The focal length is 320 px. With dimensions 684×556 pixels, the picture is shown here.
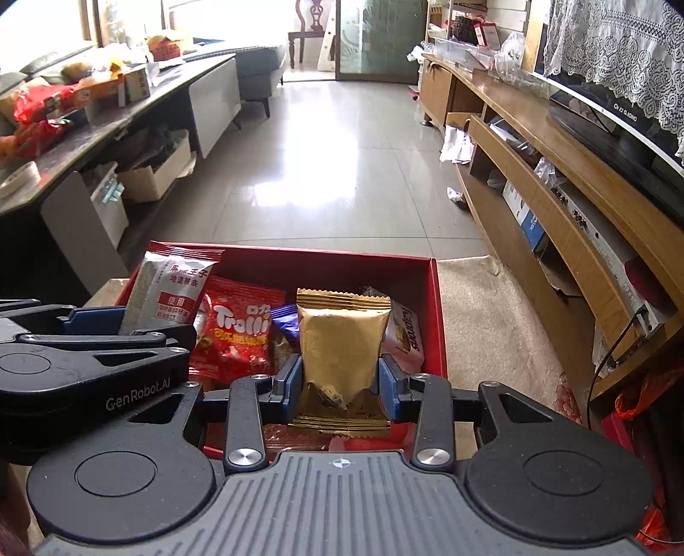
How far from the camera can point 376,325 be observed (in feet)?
0.472

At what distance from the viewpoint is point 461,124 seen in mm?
925

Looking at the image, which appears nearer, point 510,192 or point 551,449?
point 551,449

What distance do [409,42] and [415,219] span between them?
7.122ft

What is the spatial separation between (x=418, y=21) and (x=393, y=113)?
4.311 feet

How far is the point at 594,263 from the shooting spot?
1.089 feet

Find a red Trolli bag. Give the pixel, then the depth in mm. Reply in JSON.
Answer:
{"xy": [237, 334], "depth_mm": 245}

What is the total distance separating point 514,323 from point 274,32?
345.0 cm

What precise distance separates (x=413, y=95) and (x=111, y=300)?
7.234 ft

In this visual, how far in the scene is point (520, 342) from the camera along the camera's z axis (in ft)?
0.934

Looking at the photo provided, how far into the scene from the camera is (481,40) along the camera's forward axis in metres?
0.911

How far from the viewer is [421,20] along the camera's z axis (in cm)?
184.6

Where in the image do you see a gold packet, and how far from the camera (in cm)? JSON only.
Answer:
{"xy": [342, 337], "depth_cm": 14.0}

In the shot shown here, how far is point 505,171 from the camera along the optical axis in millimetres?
571

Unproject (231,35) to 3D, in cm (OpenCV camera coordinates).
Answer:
(-91.6, -210.6, 190.7)

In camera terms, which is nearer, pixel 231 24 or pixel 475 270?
pixel 475 270

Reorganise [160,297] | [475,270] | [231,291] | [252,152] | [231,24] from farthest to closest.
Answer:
[231,24] → [252,152] → [475,270] → [231,291] → [160,297]

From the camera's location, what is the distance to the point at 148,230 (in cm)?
65.3

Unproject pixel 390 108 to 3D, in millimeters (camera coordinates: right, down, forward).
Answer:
(282, -1027, 1601)
